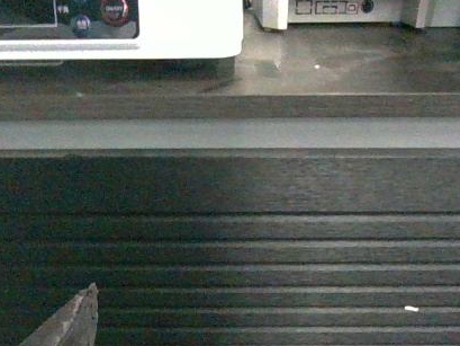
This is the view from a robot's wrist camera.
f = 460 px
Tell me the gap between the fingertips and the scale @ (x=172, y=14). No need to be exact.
The scale @ (x=172, y=14) sits 23 centimeters from the gripper's fingertips.

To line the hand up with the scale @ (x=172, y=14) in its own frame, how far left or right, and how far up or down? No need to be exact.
The alignment correction needed for the scale @ (x=172, y=14) in the gripper's frame is 5 centimeters to the left and 3 centimeters up.

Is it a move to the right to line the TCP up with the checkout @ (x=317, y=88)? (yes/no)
yes

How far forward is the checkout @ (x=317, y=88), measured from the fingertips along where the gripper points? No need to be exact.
Only counting the approach direction, the checkout @ (x=317, y=88) is forward of the fingertip plane by 22 centimeters.

